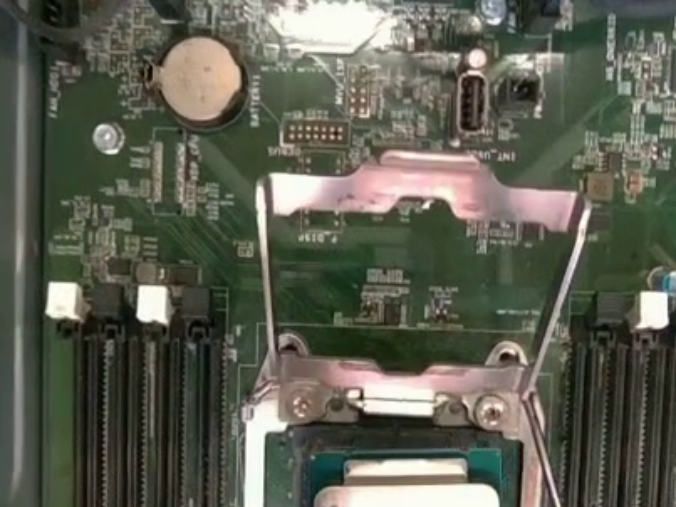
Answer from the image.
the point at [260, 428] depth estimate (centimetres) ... 17
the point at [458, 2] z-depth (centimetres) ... 17
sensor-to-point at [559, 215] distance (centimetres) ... 17
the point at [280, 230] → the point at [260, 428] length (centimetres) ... 5
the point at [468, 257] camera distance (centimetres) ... 17
